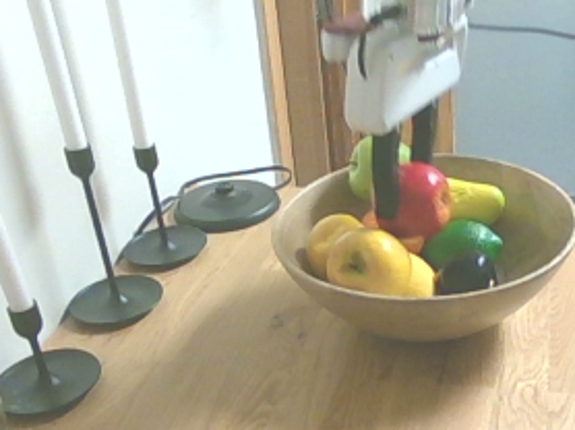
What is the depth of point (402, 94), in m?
0.712
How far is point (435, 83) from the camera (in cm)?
77.9
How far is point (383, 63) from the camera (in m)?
0.668
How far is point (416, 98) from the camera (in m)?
0.744
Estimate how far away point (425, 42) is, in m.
0.719
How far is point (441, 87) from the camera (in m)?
0.796
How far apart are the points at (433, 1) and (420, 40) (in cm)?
3.8
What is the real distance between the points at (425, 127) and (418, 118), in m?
0.010
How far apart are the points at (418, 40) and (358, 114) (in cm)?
9.4
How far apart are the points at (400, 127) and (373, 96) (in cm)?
7.2
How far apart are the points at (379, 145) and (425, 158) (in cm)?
9.2
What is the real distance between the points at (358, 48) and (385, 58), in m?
0.024
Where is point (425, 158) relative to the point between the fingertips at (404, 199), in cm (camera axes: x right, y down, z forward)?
2.1, -4.2, 0.6
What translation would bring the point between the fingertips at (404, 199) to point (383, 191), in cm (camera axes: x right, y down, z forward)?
-2.2, -0.4, -4.5
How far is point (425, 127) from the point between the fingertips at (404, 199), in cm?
7.4
